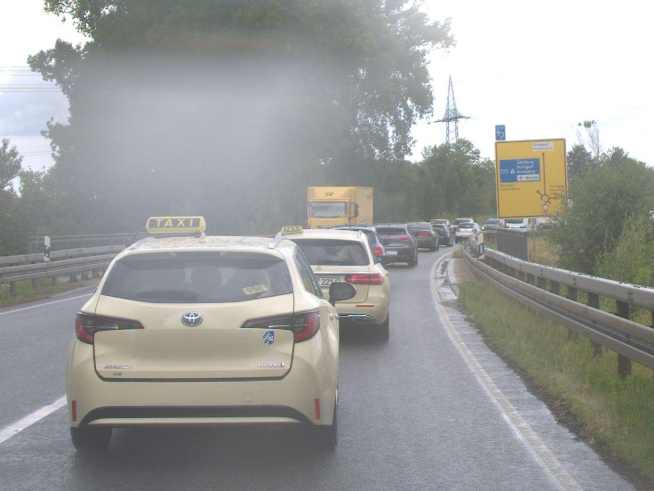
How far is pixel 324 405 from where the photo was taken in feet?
32.2

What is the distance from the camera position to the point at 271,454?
10.4m

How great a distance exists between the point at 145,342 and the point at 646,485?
312cm

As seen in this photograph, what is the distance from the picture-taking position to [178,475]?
9.85m

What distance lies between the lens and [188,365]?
967 cm

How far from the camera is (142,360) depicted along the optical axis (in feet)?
32.0

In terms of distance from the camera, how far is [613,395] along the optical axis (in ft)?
45.4

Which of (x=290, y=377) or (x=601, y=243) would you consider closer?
(x=290, y=377)

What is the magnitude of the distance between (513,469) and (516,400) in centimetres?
420

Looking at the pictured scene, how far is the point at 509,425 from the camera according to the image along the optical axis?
1235 cm

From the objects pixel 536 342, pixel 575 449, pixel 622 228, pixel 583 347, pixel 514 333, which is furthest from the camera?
pixel 622 228

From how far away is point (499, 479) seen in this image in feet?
31.8

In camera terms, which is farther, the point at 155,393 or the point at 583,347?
the point at 583,347

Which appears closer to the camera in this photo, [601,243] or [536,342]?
[536,342]

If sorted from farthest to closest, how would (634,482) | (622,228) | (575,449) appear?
(622,228), (575,449), (634,482)

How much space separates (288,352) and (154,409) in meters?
0.87

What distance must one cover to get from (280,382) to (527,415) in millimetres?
3812

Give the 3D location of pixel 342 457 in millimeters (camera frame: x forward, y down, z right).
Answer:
(10398, 1362, 101)

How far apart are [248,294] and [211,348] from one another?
1.36 ft

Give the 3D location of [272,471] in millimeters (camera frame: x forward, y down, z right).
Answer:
(10155, 1414, -346)

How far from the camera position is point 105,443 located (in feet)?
33.2

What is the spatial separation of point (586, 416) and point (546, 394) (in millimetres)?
2120

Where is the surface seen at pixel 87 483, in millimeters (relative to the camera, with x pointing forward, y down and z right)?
(9828, 1443, -1459)
